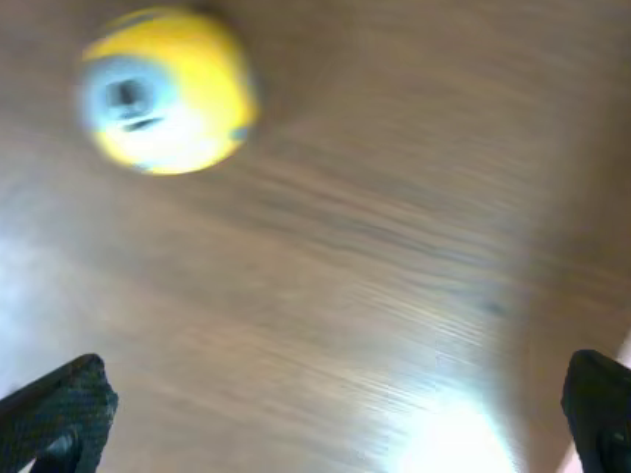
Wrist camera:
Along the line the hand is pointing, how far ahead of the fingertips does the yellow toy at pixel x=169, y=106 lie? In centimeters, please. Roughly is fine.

about 8 centimeters

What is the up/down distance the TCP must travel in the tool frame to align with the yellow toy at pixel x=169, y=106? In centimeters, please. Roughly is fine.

up by 3 centimeters

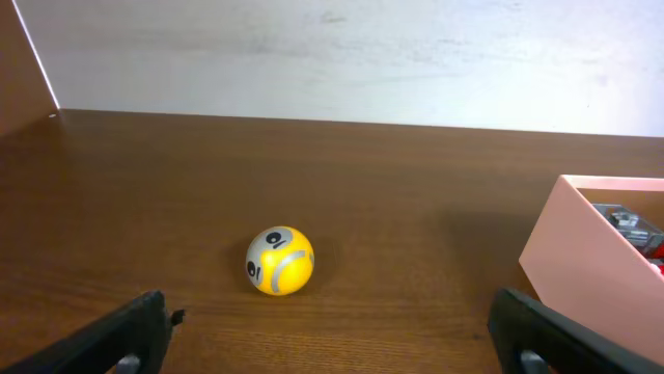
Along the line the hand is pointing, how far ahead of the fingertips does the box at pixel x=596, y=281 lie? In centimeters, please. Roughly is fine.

about 11 centimeters

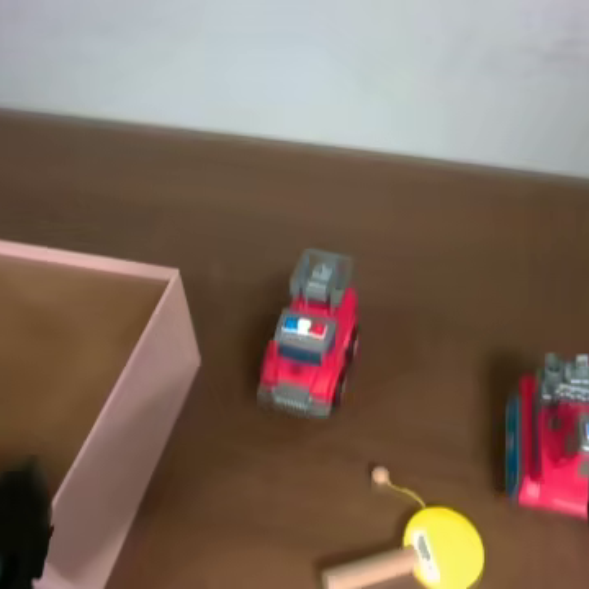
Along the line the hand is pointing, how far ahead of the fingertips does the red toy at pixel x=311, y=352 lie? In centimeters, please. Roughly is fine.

about 24 centimeters

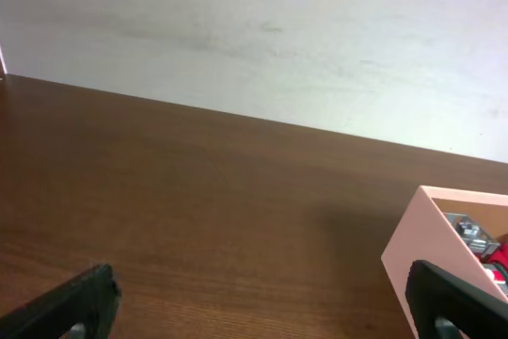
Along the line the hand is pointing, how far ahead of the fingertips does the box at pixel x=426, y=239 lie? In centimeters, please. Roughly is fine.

about 15 centimeters

